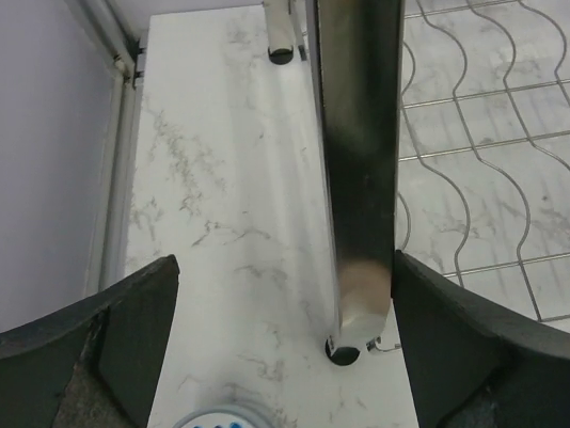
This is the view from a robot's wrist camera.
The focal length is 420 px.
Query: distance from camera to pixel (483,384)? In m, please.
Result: 0.078 m.
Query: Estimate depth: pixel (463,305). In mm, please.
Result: 94 mm.
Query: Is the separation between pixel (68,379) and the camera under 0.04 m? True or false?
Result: False.
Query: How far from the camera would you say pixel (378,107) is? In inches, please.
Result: 3.8 in.
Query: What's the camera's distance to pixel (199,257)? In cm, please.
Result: 31.5 cm.
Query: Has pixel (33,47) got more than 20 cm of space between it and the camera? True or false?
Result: True.
